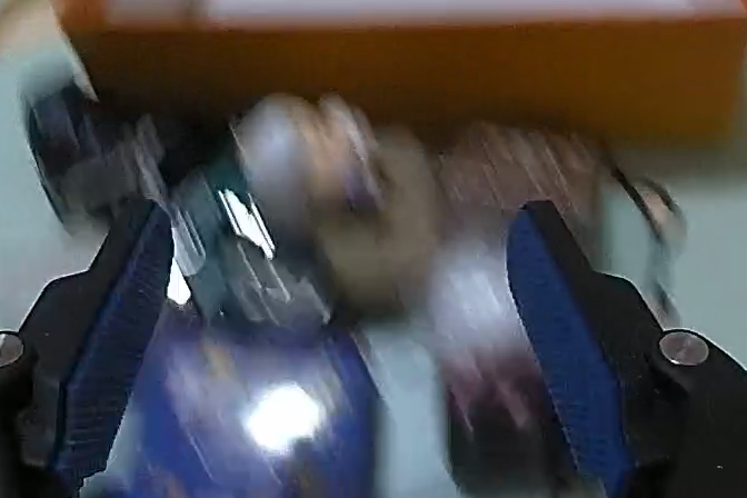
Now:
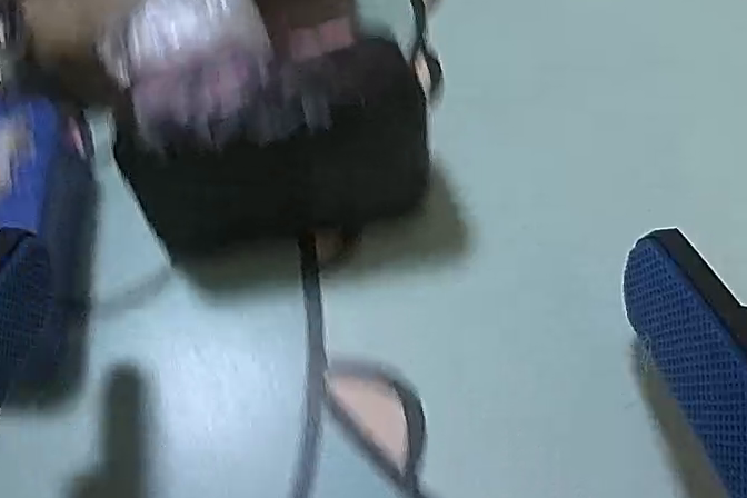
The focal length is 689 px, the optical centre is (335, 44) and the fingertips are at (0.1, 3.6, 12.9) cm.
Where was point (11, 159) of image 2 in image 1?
[324, 404]
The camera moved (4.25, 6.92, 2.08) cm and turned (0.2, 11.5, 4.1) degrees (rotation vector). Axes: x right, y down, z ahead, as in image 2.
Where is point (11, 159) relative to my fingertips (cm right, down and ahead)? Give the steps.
In image 1: (324, 404)
Lens distortion: too large to triangulate
Estimated depth ≈ 13.1 cm
Right of the camera ≈ -6.7 cm
Down from the camera ≈ 2.4 cm
From the fingertips = (right, down, depth) − fingertips = (-6.7, 2.4, 13.1) − (0.1, 3.6, 12.9) = (-6.8, -1.2, 0.2) cm
If I closed now, would that point be between the fingertips? no
